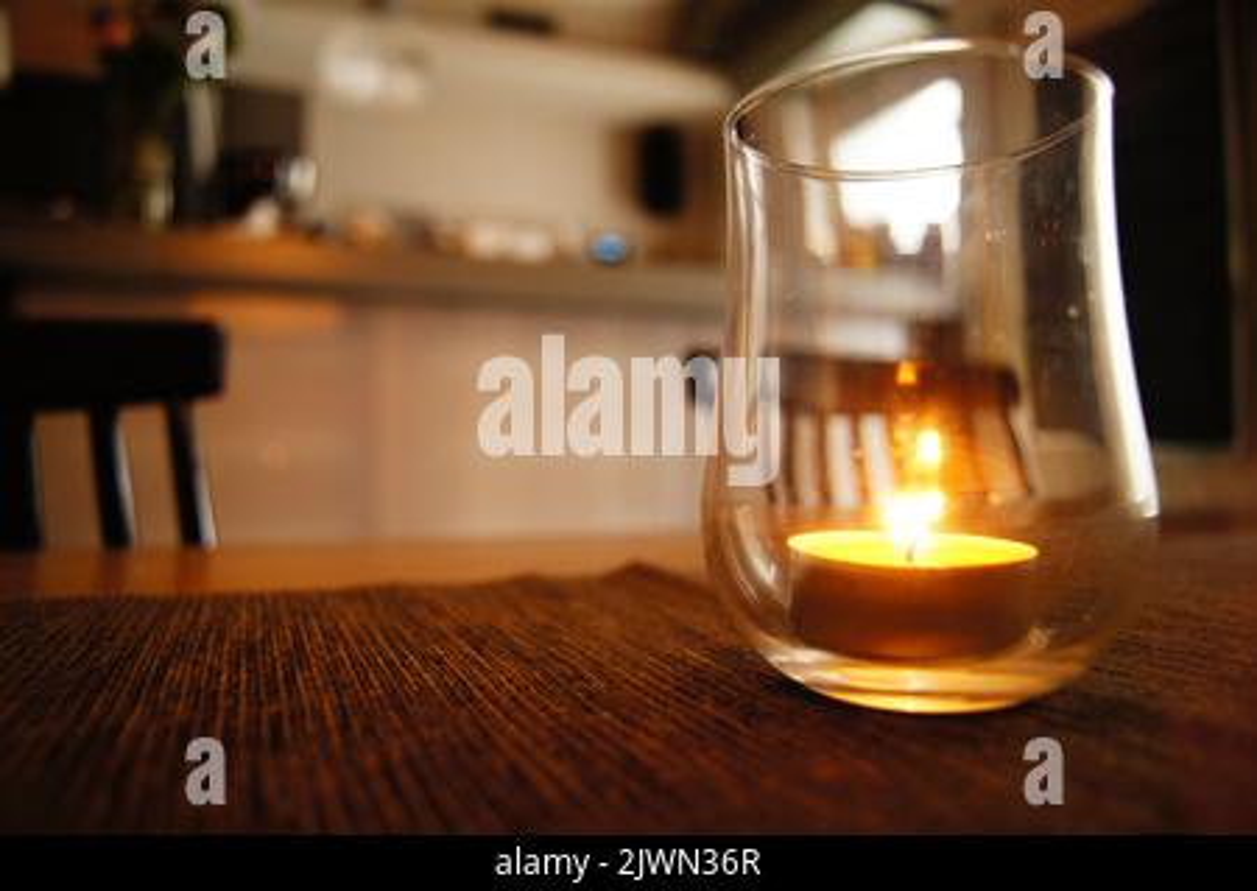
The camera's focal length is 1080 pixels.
Query: Next: overall length of the clear drinking glass. A rough figure will do. Answer in a sentence.
Result: At full length, the clear drinking glass measures close to 4 inches.
Query: From this photo, how wide is the clear drinking glass? A rough figure will do. Answer in a sentence.
Result: The clear drinking glass has a width of 3 inches.
Query: i need the depth for the clear drinking glass
A rough figure will do. Answer in a sentence.
Result: From the viewpoint of this photo, the clear drinking glass is 7 inches away.
Query: Estimate the camera's range to the glass rim. A rough figure will do. Answer in a sentence.
Result: From the look of it, the glass rim is 7 inches from the camera.
Query: What's the range from the camera to the candle flame at pixel 917,498? A rough figure will do. Answer in a sentence.
Result: Looking through the camera, the candle flame at pixel 917,498 is about 7 inches away.
Query: In this image, is the tea light candle at pixel 909,582 narrower than 0.6 inches? True or false?
Result: false
